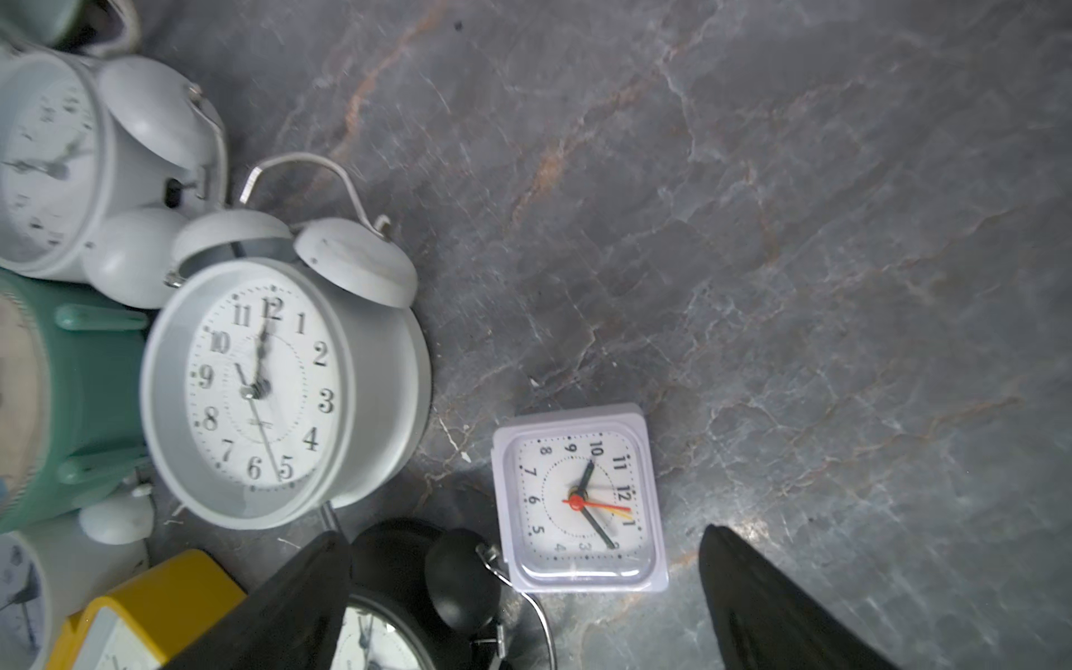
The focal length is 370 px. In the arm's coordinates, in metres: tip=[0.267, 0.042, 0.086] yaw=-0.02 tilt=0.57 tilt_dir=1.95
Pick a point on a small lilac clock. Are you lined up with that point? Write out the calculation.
Small lilac clock: at (577, 498)
Where the gripper would land: (560, 479)
Offset right in the image ≈ 0.007 m
Offset up in the image ≈ -0.004 m
Image right, in the arm's axes = (cos(yaw), sin(yaw)) = (cos(-0.02), sin(-0.02)) = (1.000, -0.020)
Image up, in the arm's axes = (-sin(yaw), cos(yaw)) = (0.020, 1.000)
Move = offset right * image right + offset up * image up = 0.007 * (1.000, -0.020) + (-0.004) * (0.020, 1.000) = (0.007, -0.004) m
New position = tip + move = (0.267, 0.042) + (0.007, -0.004) = (0.274, 0.038) m
Length of the move = sqrt(0.007^2 + (-0.004)^2) = 0.008 m
Lined up (within 0.02 m)? 0.008 < 0.02, so yes
